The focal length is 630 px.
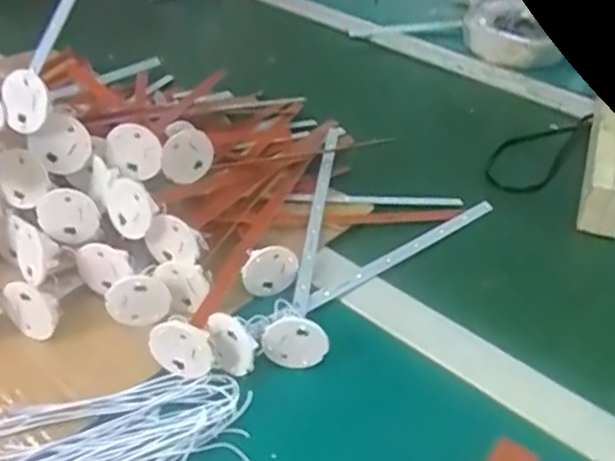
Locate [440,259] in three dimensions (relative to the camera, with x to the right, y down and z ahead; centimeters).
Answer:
(10.3, 2.2, 49.2)

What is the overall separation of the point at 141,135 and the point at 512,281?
0.297m

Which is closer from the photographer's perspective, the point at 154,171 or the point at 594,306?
the point at 154,171

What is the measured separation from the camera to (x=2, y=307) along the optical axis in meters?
0.393

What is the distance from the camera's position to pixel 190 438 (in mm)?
335

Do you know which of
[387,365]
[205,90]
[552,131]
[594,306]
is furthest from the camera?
[552,131]

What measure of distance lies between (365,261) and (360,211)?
2.61 inches

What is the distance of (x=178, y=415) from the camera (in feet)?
1.149

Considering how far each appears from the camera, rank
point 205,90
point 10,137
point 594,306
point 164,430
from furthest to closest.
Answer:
point 205,90, point 594,306, point 10,137, point 164,430

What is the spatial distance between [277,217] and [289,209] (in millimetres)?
18

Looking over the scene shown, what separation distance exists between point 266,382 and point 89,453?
106 millimetres

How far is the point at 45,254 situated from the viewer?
39.9 centimetres

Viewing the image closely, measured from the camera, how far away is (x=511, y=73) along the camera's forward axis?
78.8 cm

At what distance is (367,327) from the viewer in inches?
15.66

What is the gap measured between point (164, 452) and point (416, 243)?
0.253 m

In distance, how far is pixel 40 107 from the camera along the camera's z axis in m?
0.400

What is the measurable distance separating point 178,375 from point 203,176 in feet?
0.510

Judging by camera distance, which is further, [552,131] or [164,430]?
[552,131]

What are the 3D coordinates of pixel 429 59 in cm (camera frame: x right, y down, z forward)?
(17.5, -24.7, 91.4)

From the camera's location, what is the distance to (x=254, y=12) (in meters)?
1.065

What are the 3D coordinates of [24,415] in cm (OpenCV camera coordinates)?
(-15.2, 9.9, 34.0)

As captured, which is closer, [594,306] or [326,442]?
[326,442]

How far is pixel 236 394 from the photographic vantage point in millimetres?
363
